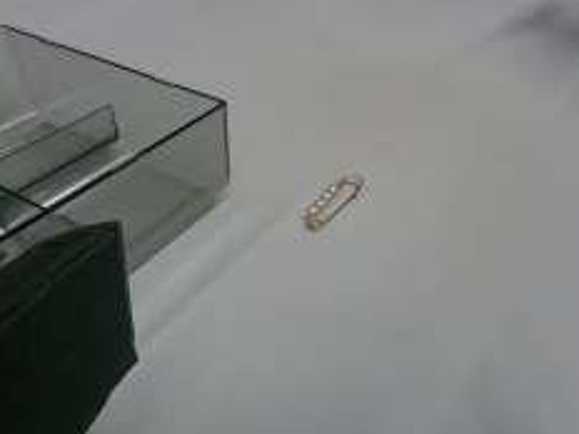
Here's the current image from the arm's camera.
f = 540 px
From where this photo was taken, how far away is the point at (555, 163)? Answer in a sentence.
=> The point at (555, 163) sits 251 millimeters from the camera.
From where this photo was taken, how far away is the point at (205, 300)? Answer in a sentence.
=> The point at (205, 300) sits 182 millimeters from the camera.
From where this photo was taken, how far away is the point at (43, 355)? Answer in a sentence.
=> The point at (43, 355) sits 69 millimeters from the camera.
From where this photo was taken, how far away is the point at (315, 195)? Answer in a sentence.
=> The point at (315, 195) sits 227 millimeters from the camera.
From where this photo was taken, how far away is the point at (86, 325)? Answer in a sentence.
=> The point at (86, 325) sits 77 millimeters from the camera.
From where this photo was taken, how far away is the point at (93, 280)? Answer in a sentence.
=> The point at (93, 280) sits 78 millimeters from the camera.
